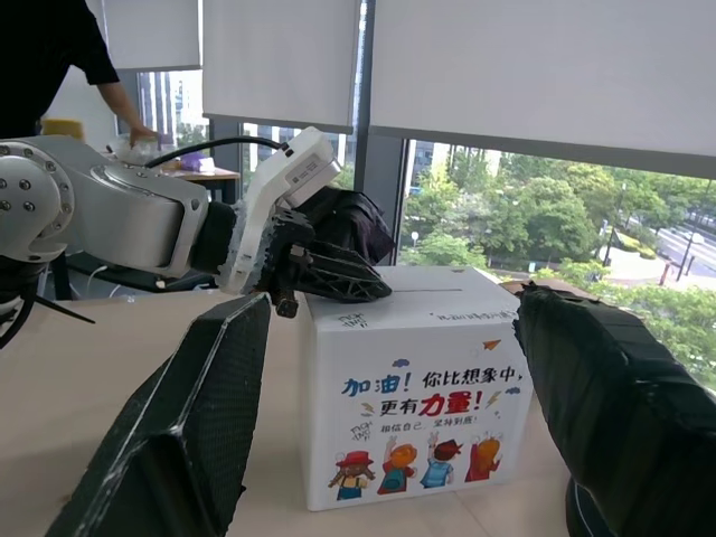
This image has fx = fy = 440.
the white box at [420, 396] depth value: 0.274 m.
closer to viewer the point at [351, 212] vs the point at [708, 141]: The point at [708, 141].
depth reading for the point at [695, 394]: 0.061 m.
the point at [578, 365]-the point at [426, 318] closer to camera: The point at [578, 365].
